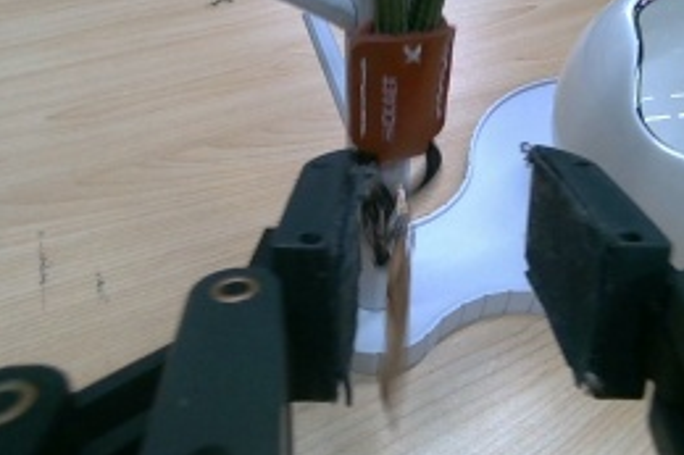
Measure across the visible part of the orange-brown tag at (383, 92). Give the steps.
Physical size ≈ 2.2 cm
Endpoints: (348, 92), (445, 92)
Size in pixels = 445 - 348 = 97 px
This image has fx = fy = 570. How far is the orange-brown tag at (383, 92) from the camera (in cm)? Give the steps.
Depth = focal length * physical size / size in pixels = 570 * 2.2 / 97 = 12.9 cm
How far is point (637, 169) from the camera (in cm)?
19.1
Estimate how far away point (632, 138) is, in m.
0.189
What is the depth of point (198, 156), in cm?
29.1
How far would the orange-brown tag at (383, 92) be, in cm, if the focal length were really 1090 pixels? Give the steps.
Depth = focal length * physical size / size in pixels = 1090 * 2.2 / 97 = 24.7 cm
